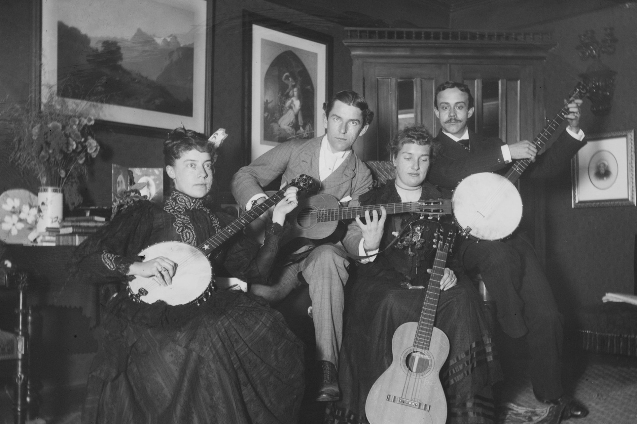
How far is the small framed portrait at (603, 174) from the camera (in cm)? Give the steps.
Opposite edges: (603, 134), (603, 206)
Real size: about 29.8 cm
Apparent size = 206 - 134 = 72 px
Focal length: about 620 px
Depth = focal length * real size / apparent size = 620 * 29.8 / 72 = 256.6 cm
